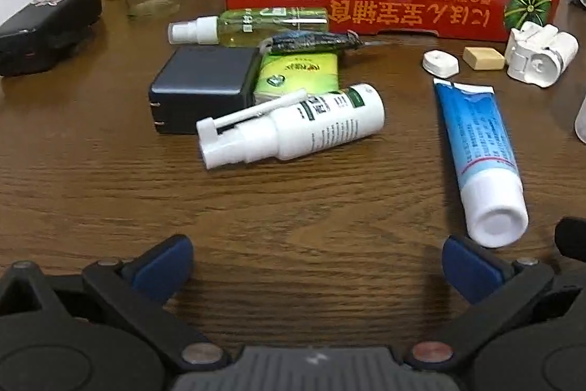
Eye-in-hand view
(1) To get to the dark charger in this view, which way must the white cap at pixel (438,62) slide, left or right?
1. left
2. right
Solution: 1
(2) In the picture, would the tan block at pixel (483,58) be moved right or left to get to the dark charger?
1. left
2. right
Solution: 1
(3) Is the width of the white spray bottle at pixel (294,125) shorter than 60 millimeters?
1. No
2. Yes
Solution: 2
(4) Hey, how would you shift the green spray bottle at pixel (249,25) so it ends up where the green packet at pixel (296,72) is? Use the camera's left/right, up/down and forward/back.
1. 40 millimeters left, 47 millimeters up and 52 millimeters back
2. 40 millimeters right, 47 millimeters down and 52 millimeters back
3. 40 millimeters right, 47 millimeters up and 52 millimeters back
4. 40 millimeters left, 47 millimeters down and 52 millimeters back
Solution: 2
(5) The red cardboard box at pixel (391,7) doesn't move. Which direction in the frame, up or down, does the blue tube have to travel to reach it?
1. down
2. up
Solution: 2
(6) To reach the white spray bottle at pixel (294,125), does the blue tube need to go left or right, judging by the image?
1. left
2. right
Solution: 1
